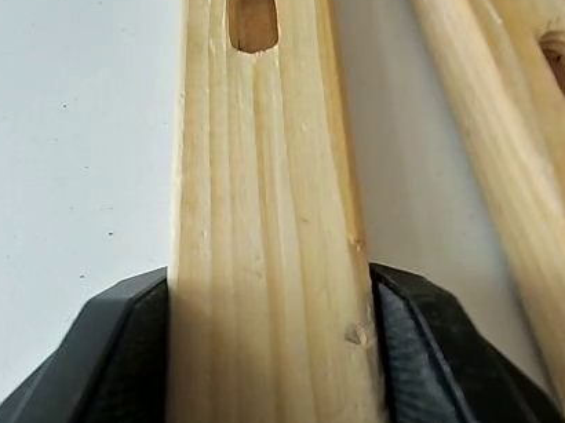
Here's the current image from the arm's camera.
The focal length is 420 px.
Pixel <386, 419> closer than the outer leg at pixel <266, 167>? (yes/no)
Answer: yes
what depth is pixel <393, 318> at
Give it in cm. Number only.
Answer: 7.4
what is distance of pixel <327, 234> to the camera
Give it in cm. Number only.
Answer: 8.4
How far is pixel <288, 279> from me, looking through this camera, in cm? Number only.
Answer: 8.0
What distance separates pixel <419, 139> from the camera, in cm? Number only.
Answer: 11.7
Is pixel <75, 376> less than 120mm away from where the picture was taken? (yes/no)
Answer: yes
